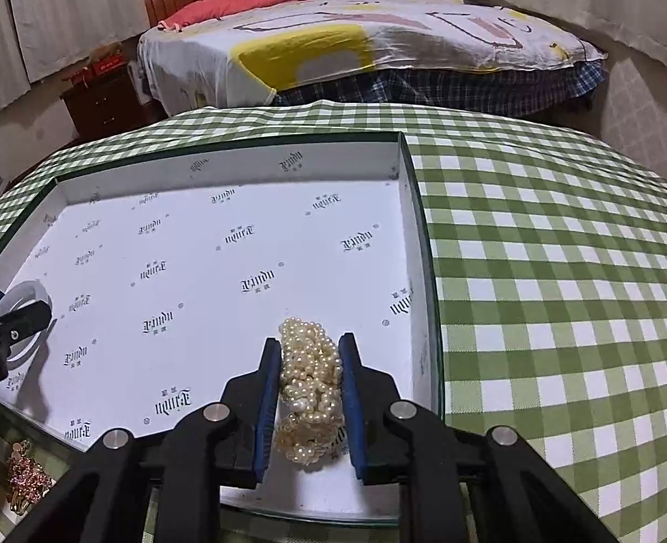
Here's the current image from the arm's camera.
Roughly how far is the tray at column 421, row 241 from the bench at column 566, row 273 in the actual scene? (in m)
0.100 m
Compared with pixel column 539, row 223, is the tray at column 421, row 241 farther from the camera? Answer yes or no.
no
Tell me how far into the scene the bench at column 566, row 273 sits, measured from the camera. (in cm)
16.2 cm
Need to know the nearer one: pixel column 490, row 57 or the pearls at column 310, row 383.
the pearls at column 310, row 383
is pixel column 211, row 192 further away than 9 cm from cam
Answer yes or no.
yes
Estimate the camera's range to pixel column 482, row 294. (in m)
0.159 m
